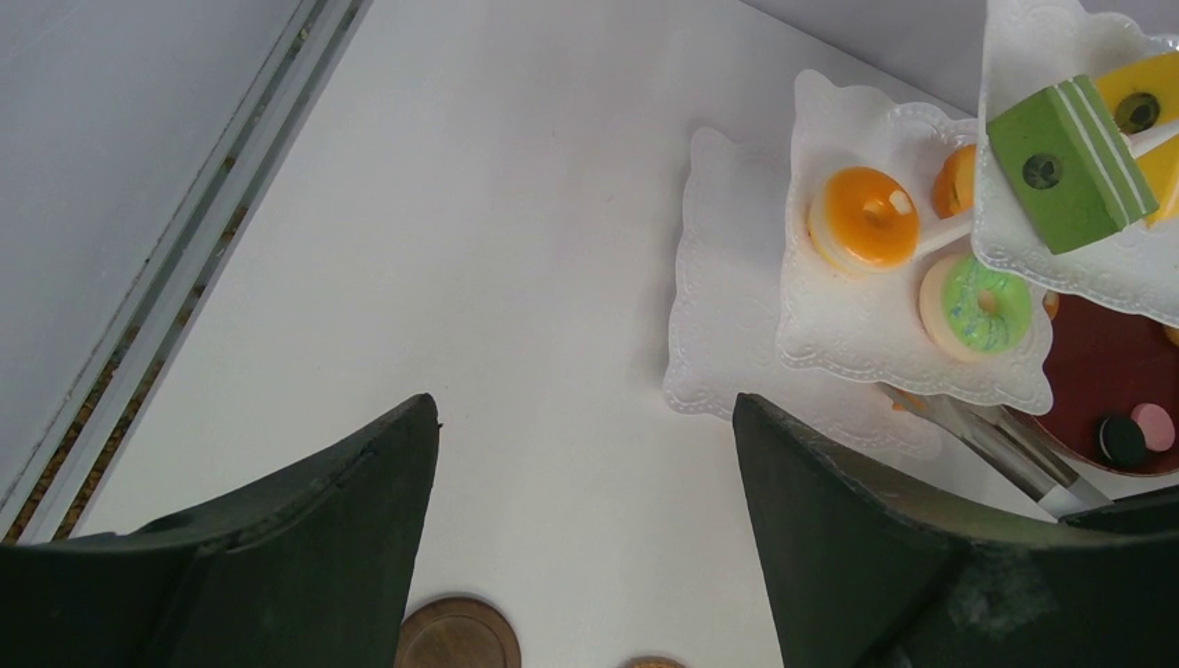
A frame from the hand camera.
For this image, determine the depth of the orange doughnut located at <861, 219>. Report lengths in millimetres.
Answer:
350
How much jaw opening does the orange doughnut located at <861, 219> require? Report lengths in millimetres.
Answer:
65
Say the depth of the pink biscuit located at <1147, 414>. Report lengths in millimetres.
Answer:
563
